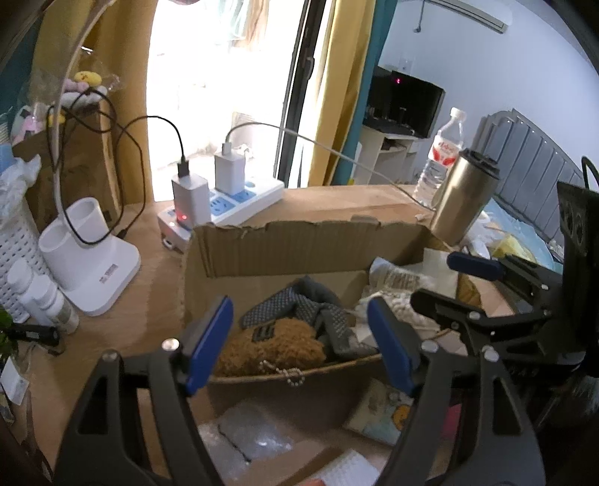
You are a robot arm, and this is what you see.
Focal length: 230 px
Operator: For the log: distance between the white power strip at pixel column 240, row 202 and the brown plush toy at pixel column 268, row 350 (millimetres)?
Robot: Around 208 millimetres, point to point.
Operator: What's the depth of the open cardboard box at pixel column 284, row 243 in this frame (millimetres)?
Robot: Close to 214 millimetres.
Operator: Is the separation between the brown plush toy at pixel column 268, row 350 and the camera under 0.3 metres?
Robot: yes
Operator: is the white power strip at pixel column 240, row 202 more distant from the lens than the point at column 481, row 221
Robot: no
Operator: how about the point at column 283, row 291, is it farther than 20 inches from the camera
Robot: no
